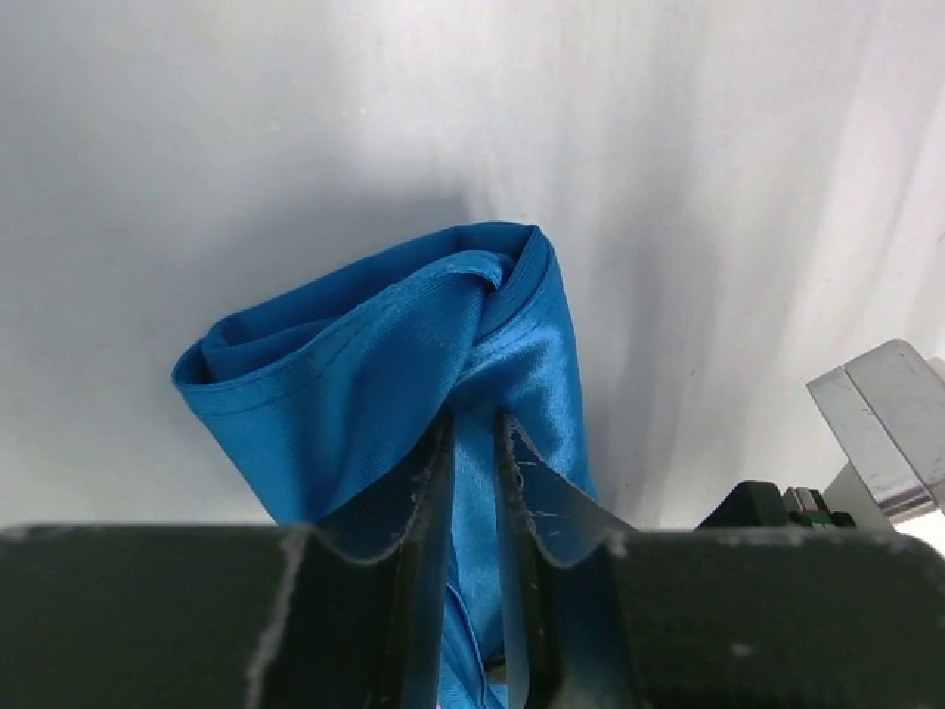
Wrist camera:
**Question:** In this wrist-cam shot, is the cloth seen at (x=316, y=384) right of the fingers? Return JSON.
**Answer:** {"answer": false}

